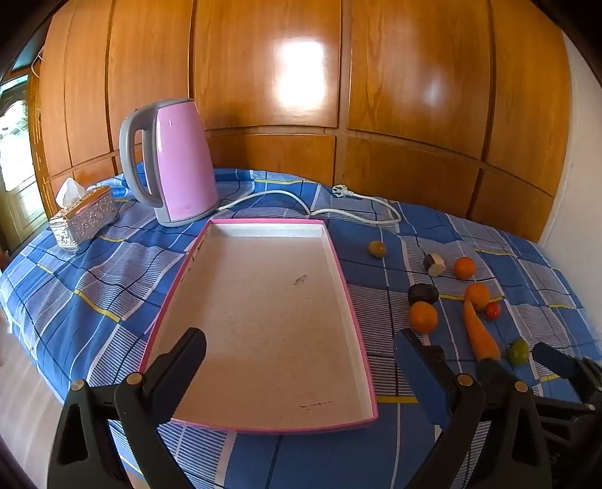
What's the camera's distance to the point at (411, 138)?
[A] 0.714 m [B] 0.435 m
[B] 0.435 m
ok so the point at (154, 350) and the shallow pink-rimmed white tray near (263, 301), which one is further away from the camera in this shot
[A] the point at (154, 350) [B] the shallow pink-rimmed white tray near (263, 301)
[B] the shallow pink-rimmed white tray near (263, 301)
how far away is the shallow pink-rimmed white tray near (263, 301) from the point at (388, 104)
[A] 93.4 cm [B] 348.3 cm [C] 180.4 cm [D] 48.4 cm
[D] 48.4 cm
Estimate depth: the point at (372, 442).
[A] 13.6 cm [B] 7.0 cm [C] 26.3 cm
[A] 13.6 cm
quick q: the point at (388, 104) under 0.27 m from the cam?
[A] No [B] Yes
[A] No
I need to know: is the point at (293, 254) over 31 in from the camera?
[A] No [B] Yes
[A] No
